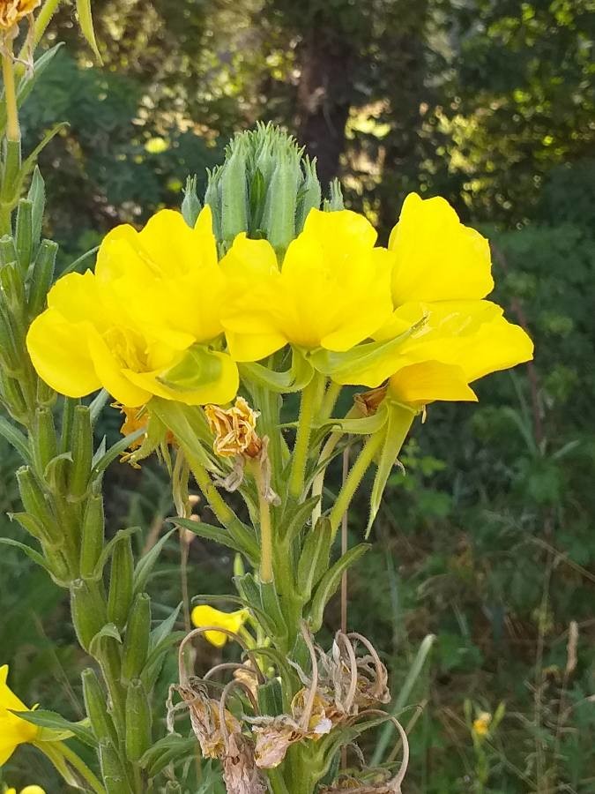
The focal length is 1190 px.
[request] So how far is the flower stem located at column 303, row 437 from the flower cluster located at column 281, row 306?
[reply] ~39 mm
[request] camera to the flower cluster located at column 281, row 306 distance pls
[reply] ~290 mm
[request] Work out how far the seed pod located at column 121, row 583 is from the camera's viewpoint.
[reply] ~354 mm
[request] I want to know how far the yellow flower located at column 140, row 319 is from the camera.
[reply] ~288 mm
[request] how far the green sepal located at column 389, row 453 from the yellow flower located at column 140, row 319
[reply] ~80 mm
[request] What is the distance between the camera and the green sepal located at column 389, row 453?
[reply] ~324 mm
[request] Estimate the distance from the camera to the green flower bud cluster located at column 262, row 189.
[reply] ~325 mm
